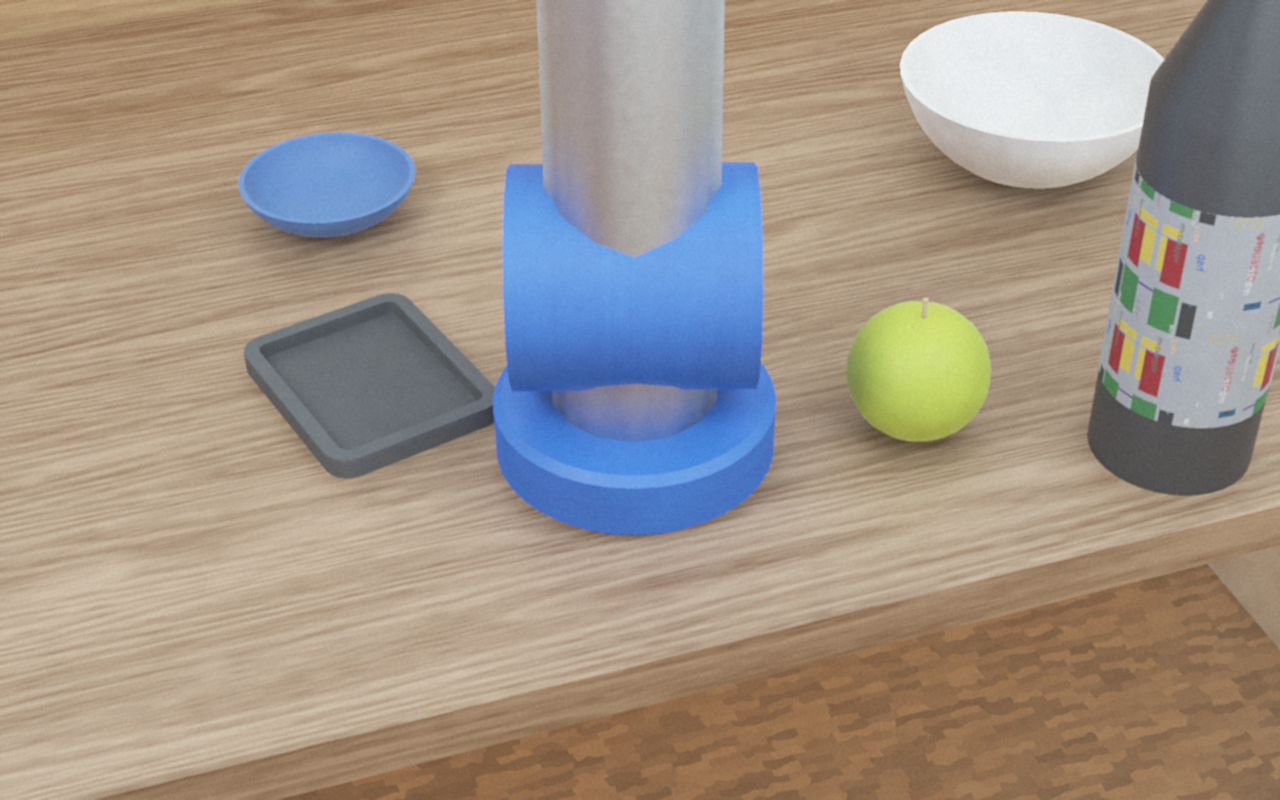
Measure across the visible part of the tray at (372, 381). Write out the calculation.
Physical span: about 9.4 cm
Opposite edges: (283, 416), (457, 348)
Span in pixels = sqrt((457 - 283)^2 + (416 - 348)^2) = 187 px
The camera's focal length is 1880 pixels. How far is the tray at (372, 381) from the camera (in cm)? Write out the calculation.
Distance = focal length * physical span / span in pixels = 1880 * 9.4 / 187 = 94.5 cm
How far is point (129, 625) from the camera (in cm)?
79.8
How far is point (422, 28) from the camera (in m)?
1.24
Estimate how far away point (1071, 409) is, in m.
0.91
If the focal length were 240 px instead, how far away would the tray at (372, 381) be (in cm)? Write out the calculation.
Distance = focal length * physical span / span in pixels = 240 * 9.4 / 187 = 12.1 cm
